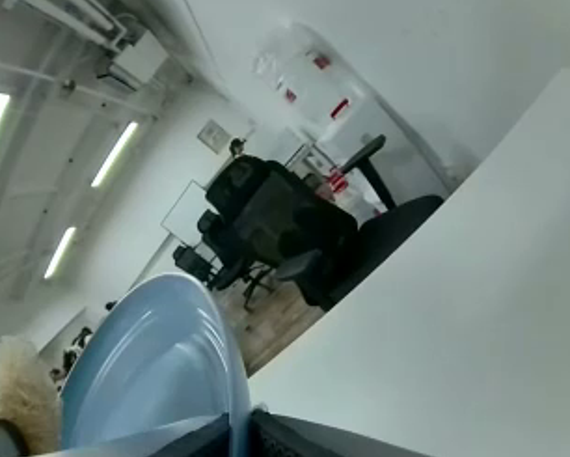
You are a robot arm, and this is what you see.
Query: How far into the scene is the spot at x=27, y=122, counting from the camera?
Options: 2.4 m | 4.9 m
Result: 2.4 m
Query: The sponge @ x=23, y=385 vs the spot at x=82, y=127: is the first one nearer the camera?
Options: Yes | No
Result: Yes
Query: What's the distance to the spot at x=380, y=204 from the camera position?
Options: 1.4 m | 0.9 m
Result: 1.4 m
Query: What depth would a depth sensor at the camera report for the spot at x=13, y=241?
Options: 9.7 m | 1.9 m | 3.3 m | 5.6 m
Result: 3.3 m
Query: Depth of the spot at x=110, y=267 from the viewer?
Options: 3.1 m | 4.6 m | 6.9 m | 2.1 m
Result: 4.6 m
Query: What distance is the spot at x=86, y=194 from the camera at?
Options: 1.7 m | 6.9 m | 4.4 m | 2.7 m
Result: 4.4 m
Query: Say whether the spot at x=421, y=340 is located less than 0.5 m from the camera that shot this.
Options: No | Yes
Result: Yes
